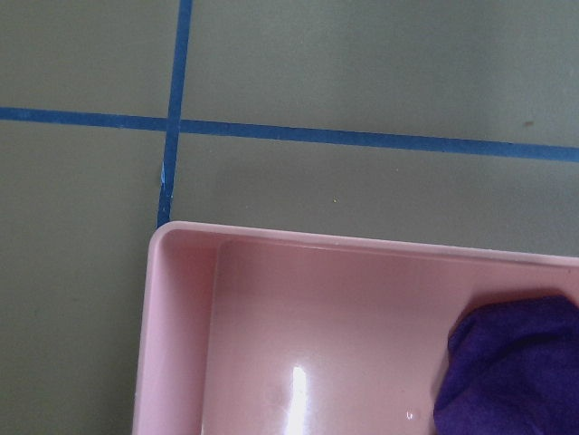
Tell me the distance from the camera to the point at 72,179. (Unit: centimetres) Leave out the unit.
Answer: 32.6
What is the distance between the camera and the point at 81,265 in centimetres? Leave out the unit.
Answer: 32.3
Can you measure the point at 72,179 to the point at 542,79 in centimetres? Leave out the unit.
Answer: 36.0
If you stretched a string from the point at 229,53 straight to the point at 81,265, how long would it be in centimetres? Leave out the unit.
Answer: 19.8
